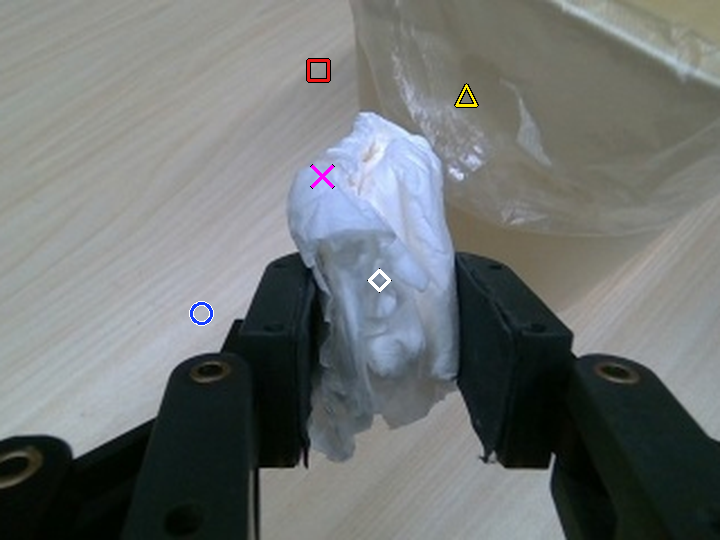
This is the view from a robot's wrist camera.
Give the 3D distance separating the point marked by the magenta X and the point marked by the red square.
Around 240 mm, point to point.
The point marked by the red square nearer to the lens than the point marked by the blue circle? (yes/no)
No.
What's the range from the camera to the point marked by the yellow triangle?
Depth: 152 mm.
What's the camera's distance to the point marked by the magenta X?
I'd estimate 96 mm.
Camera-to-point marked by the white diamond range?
It's about 89 mm away.
